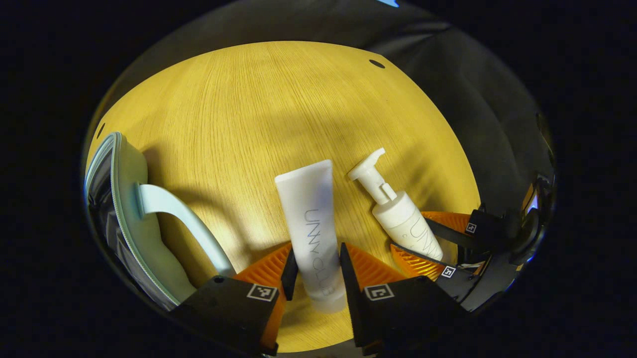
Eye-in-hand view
white squeeze tube position in the image	(311, 223)
point (232, 230) depth value	129 mm
point (215, 82) camera distance	153 mm
the yellow wooden table seen at (259, 109) depth (from camera)	165 mm
